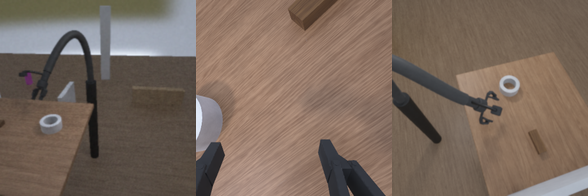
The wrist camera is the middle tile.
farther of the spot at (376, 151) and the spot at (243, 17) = spot at (243, 17)
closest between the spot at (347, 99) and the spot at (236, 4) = spot at (347, 99)
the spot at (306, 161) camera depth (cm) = 21.0
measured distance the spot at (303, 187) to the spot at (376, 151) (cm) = 11.5
